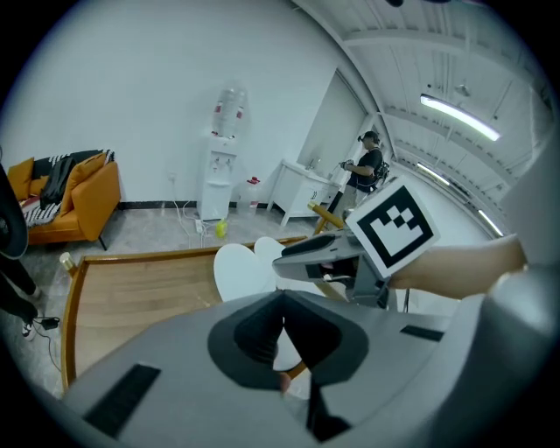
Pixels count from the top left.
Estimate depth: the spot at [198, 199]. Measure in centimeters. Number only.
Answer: 134
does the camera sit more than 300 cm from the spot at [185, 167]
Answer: No.
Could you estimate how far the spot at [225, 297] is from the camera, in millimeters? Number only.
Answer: 207
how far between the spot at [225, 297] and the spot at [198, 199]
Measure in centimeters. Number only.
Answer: 146
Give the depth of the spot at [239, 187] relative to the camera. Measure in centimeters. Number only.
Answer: 163
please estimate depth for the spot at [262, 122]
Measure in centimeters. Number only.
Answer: 125
